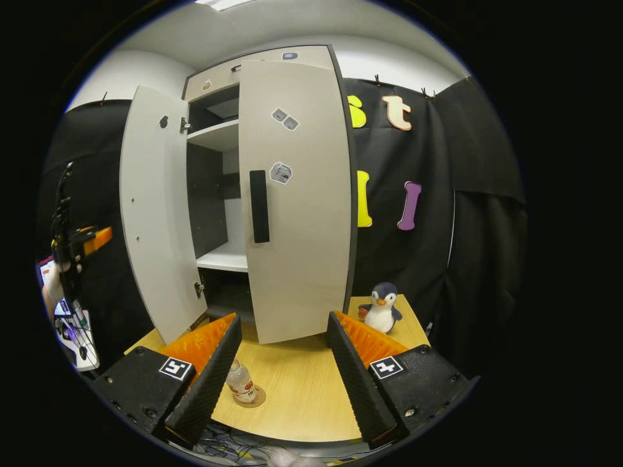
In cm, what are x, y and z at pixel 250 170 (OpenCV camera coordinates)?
(-12.3, -15.4, 38.0)

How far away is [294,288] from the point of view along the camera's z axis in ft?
1.51

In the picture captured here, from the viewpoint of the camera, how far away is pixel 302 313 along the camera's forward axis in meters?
0.48

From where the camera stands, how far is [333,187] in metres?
0.42

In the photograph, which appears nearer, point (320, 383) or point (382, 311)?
point (320, 383)

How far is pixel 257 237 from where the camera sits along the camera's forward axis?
1.335ft

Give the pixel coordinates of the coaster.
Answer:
(259,399)

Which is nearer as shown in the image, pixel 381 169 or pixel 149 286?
pixel 149 286

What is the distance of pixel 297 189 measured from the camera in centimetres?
41.5

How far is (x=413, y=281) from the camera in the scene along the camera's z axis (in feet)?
3.22

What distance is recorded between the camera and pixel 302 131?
0.38 metres

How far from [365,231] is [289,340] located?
0.66 metres

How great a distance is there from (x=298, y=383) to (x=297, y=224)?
0.49 metres

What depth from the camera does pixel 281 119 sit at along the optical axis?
0.36 metres

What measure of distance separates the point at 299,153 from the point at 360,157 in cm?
58.8

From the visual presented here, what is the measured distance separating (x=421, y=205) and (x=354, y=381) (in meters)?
1.03

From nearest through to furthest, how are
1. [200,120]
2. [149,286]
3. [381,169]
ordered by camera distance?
1. [149,286]
2. [200,120]
3. [381,169]

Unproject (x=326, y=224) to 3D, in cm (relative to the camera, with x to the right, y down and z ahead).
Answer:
(3.3, -2.4, 44.2)
